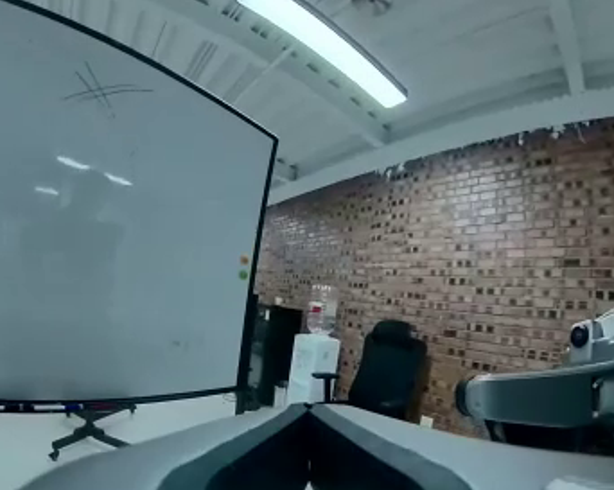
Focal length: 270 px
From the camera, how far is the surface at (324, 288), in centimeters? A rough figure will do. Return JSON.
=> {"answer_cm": 243}
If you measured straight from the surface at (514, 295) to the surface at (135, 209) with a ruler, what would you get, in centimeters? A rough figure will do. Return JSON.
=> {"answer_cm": 197}
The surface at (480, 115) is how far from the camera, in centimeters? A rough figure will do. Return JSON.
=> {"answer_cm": 190}
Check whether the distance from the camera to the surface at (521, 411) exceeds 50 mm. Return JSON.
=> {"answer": true}
